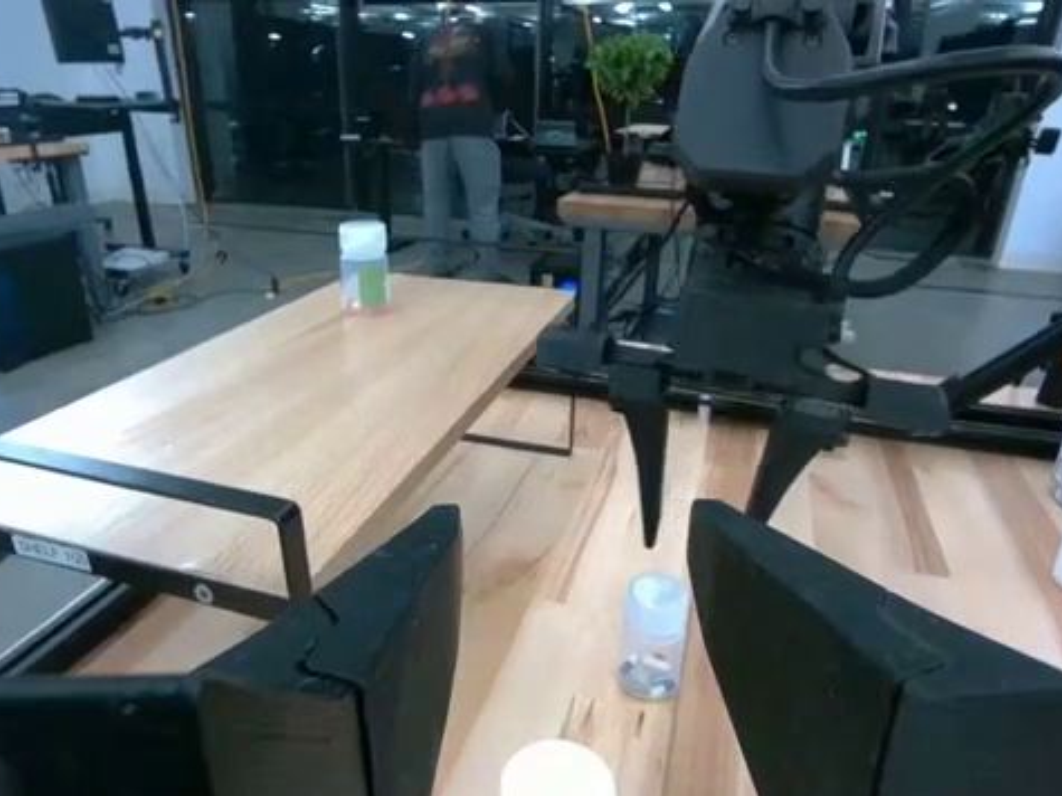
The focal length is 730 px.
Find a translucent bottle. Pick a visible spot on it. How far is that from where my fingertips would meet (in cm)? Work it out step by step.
Where the fingertips would meet: pixel (575, 537), depth ~ 11.0 cm
Translucent bottle: pixel (358, 233), depth ~ 50.1 cm
Ahead = object depth - fingertip depth = 50.1 - 11.0 = 39.1 cm
Right of the fingertips ~ -11.3 cm
Down from the fingertips ~ -14.1 cm
Total distance = sqrt(ahead**2 + right**2 + down**2) = sqrt(39.1**2 + (-11.3)**2 + (-14.1)**2) = 43.1 cm
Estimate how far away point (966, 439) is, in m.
0.662
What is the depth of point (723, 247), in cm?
31.0
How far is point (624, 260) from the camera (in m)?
2.698
